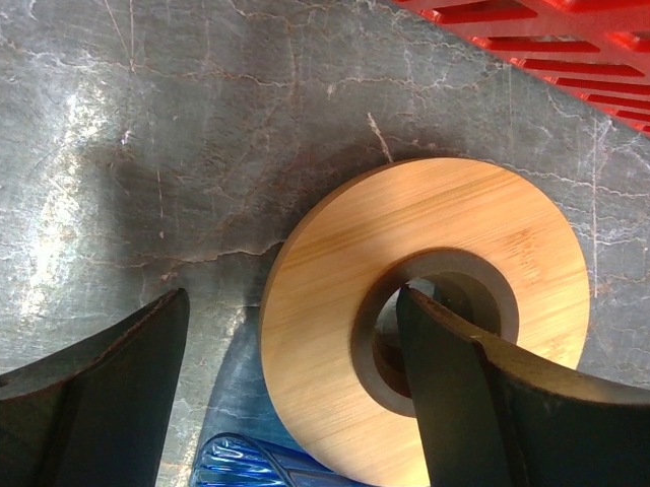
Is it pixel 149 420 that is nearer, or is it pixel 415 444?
pixel 149 420

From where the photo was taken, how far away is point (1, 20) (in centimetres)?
10.9

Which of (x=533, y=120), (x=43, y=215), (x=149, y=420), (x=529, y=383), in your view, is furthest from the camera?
(x=533, y=120)

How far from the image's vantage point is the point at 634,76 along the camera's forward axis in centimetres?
10.7

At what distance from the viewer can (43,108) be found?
0.389ft

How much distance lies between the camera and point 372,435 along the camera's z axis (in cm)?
16.1

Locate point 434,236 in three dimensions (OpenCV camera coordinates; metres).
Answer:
(0.034, -0.002, 0.141)

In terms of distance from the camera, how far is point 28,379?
0.231ft

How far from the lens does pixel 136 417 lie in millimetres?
97

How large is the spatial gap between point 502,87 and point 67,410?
0.16 metres

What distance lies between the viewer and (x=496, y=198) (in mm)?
143

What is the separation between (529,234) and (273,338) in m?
0.09

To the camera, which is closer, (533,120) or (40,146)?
(40,146)

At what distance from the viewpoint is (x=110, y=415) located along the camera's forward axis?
0.272 ft

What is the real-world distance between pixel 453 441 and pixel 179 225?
0.330 ft

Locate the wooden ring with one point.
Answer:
[429,224]

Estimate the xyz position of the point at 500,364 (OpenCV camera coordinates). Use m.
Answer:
(0.033, 0.023, 0.085)

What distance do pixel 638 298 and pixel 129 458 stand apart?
232mm
